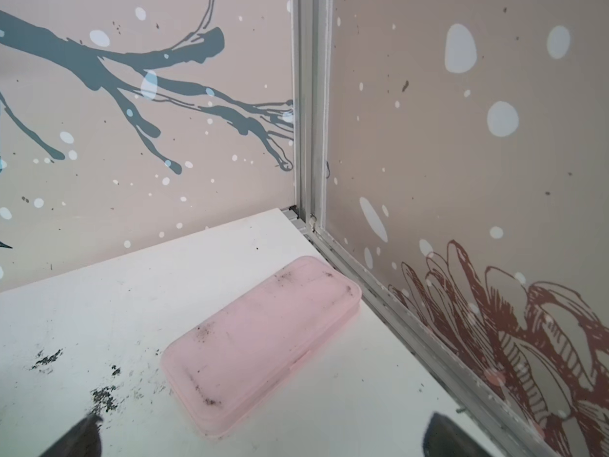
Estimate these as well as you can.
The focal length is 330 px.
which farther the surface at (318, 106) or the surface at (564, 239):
the surface at (318, 106)
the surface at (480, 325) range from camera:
0.335 m
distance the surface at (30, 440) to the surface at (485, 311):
0.416 m
